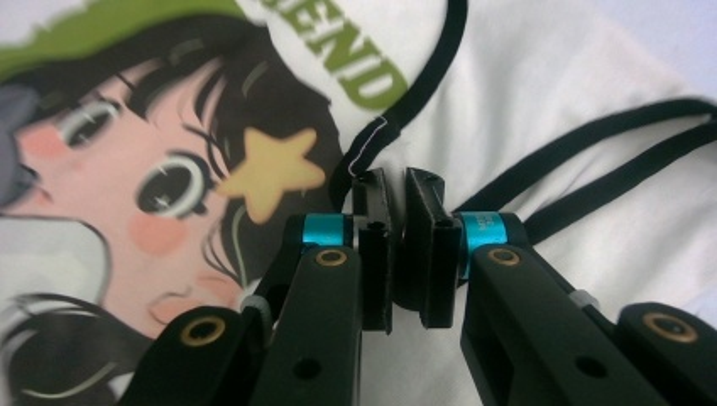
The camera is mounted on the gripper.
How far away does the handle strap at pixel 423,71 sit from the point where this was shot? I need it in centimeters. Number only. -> 15
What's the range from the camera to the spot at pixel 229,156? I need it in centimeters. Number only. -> 13
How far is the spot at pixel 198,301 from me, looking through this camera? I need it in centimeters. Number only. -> 11
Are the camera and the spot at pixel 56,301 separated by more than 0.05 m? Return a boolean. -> True
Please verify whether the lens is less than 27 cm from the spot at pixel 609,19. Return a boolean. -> True
